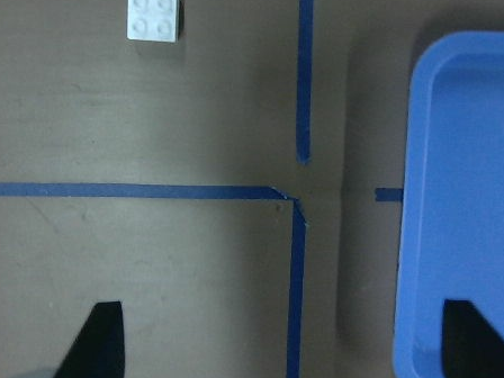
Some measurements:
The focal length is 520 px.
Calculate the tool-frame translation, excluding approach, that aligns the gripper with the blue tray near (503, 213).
right: 0.181 meters / down: 0.039 meters
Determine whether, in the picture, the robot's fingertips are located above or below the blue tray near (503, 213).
below
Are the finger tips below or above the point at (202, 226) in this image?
below
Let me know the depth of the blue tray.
0.394 meters
